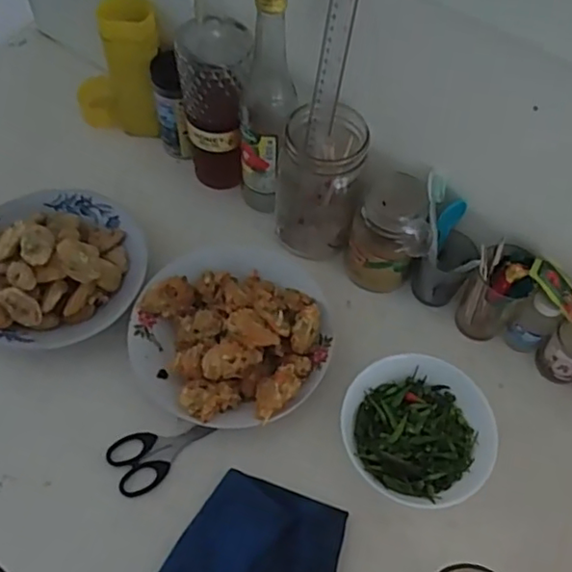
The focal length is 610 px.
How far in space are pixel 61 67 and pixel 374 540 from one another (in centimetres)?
76.5

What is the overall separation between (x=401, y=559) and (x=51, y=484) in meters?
0.331

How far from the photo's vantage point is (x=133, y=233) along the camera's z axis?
2.232 feet

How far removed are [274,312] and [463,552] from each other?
0.918 ft

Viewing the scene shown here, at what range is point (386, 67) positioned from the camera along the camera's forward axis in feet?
1.831

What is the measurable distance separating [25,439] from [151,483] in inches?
5.23

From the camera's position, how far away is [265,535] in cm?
53.9

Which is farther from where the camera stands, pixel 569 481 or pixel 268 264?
pixel 268 264

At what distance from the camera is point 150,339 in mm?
623

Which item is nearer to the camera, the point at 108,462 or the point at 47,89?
the point at 108,462

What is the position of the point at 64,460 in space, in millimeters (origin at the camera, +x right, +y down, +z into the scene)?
(-212, 167, 585)

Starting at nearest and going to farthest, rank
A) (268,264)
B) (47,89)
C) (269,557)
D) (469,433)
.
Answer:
(269,557) → (469,433) → (268,264) → (47,89)

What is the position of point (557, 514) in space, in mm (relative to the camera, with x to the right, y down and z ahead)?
(253, 214, 562)

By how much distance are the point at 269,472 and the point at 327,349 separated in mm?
135

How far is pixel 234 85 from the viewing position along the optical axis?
62.2 centimetres

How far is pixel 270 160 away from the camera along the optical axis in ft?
2.182

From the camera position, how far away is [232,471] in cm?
57.2

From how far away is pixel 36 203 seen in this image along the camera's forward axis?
69.9cm

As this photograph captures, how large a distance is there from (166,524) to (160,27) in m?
0.522

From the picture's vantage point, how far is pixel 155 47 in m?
0.700

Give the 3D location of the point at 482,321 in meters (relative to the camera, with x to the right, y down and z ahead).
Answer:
(0.211, 0.038, 0.649)

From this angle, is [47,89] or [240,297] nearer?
[240,297]

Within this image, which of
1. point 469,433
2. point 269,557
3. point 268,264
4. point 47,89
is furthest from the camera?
point 47,89
